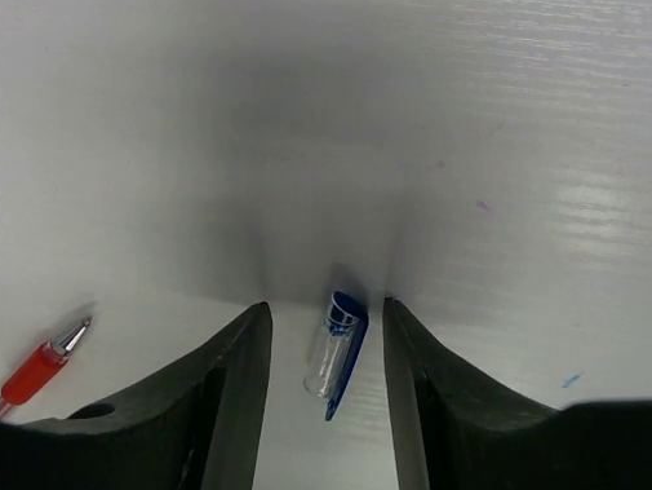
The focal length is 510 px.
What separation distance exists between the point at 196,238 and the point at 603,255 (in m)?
0.11

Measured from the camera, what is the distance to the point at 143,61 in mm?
126

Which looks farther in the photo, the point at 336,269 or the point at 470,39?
the point at 336,269

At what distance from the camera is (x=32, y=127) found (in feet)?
0.46

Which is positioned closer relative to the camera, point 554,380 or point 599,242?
point 599,242

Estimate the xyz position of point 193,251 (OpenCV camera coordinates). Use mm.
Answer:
(-39, 2, 150)

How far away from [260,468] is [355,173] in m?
0.07

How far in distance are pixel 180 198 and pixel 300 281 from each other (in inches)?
1.61

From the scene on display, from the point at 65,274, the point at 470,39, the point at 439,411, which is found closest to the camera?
the point at 439,411

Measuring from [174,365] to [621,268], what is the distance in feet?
0.38

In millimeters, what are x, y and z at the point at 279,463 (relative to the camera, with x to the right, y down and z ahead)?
(-17, 82, 191)

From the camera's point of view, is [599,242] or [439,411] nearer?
[439,411]

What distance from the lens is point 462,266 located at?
5.52 inches

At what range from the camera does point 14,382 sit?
0.601 ft

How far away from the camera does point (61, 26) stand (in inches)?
4.90

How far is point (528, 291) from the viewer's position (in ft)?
0.46

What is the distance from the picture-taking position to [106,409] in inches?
3.03

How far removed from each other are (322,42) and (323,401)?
114 mm

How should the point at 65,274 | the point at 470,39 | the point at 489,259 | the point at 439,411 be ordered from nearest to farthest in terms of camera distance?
the point at 439,411 < the point at 470,39 < the point at 489,259 < the point at 65,274

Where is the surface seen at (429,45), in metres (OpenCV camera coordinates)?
(0.023, -0.045, 0.114)

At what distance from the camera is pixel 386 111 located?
0.404 ft

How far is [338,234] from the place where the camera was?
0.14 m

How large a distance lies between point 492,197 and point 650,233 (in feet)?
0.14
